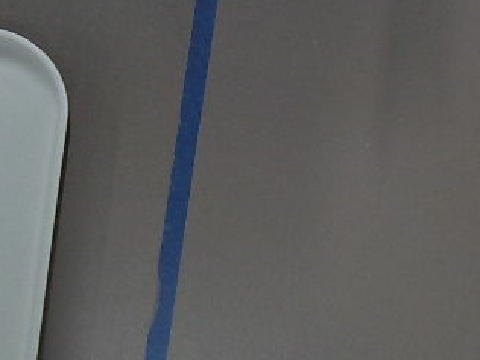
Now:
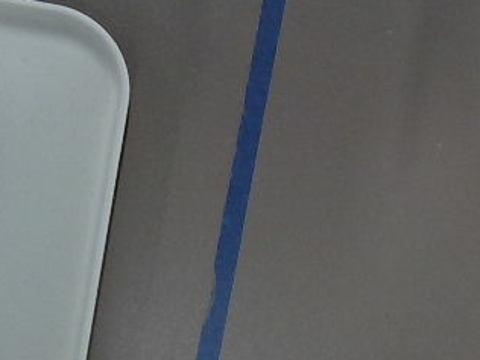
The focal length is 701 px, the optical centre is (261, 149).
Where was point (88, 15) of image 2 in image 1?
[26, 37]
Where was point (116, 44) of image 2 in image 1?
[53, 64]
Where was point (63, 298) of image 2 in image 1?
[12, 308]
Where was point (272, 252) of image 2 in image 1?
[213, 255]
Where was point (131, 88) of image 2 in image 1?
[69, 105]
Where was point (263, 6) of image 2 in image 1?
[194, 23]
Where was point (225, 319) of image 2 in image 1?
[170, 321]
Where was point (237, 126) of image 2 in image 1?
[174, 137]
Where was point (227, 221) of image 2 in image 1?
[168, 227]
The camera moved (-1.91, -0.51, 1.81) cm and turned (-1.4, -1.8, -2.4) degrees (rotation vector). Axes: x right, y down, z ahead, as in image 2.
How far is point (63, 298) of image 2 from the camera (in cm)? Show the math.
In image 1: (12, 308)
Lens distortion: small
Without the rotation = (12, 308) rotated by (1.4, 1.8, 2.4) degrees = (32, 279)
Disparity in x = 32 - 63 = -31 px
Pixels from centre = 32 - 261 = -229 px
Depth = (focal length * move right - pixels from centre * move ahead) / disparity = (701 * (-1.91) - (-229) * 1.81) / (-31) = (-1338.91 - (-414.49)) / (-31) = -924.42 / (-31) = 29.8 cm
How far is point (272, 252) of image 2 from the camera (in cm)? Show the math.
In image 1: (213, 255)
Lens distortion: small
Without the rotation = (213, 255) rotated by (1.4, 1.8, 2.4) degrees = (231, 236)
Disparity in x = 231 - 272 = -41 px
Pixels from centre = 231 - 261 = -30 px
Depth = (focal length * move right - pixels from centre * move ahead) / disparity = (701 * (-1.91) - (-30) * 1.81) / (-41) = (-1338.91 - (-54.3)) / (-41) = -1284.61 / (-41) = 31.3 cm
